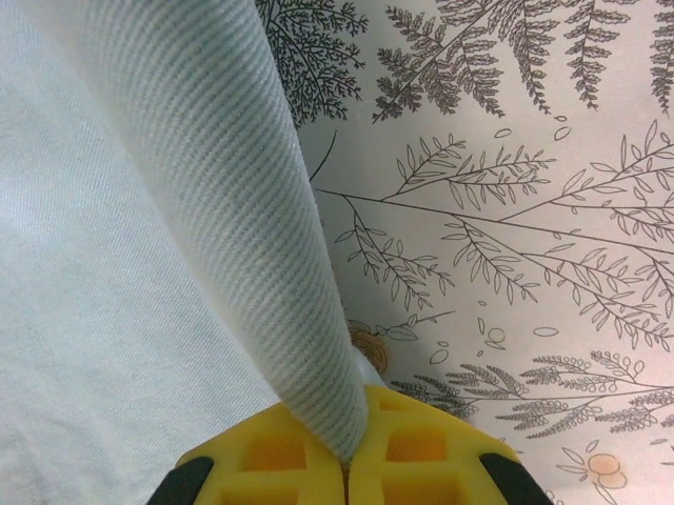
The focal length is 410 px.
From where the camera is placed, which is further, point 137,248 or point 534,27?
point 137,248

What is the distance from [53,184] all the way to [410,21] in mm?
158

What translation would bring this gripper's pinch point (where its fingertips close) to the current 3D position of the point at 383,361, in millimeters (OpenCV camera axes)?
(17, 9, 74)

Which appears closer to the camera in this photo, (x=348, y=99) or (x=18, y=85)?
(x=348, y=99)

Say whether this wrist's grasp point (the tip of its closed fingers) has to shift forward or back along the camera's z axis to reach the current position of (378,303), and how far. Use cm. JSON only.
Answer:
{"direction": "forward", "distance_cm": 6.6}

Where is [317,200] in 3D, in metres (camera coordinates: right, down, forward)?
(-0.008, -0.019, 0.152)

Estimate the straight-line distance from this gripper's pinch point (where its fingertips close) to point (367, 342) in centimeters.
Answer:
7.4

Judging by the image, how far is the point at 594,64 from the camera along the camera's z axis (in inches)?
4.55

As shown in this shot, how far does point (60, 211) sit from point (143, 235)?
4.2cm

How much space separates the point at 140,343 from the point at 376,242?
12.2cm

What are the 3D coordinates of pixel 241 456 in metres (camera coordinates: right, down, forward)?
(-0.015, 0.032, 0.064)

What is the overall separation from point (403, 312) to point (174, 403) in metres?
0.12

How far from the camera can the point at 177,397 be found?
194 millimetres

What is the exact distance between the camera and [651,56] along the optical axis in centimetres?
11.1

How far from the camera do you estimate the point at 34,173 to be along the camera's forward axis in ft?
0.57

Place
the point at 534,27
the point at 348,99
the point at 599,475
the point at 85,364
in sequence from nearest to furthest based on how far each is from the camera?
the point at 534,27
the point at 348,99
the point at 599,475
the point at 85,364

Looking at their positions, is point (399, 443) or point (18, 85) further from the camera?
point (18, 85)

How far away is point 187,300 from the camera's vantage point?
175 mm

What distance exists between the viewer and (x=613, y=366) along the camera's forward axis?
0.14 metres

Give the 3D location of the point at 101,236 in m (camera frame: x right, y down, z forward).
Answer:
(-0.103, -0.007, 0.176)

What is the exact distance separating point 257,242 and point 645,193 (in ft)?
0.39

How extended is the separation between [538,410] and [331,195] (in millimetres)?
114

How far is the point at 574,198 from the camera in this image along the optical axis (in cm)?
12.8

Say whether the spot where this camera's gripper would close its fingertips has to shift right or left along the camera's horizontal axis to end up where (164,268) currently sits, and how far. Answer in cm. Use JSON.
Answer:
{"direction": "left", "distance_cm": 7.5}

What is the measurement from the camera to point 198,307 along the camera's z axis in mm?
175

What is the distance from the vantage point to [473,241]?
142 millimetres

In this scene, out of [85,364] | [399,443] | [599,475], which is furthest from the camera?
[85,364]
